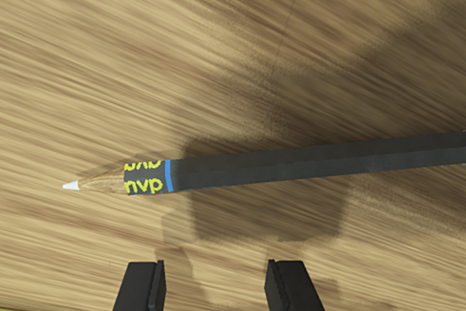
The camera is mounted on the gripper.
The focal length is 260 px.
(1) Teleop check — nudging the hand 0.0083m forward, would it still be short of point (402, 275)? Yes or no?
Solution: yes
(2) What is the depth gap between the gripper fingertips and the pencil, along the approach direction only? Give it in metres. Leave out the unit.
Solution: 0.007
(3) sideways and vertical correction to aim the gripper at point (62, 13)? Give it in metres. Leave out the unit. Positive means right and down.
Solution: [-0.038, -0.072]
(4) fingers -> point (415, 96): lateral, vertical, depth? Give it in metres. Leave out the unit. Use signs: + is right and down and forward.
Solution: [+0.059, -0.052, +0.018]
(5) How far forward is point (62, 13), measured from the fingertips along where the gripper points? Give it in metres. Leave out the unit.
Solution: 0.016
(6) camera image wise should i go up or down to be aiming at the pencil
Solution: up
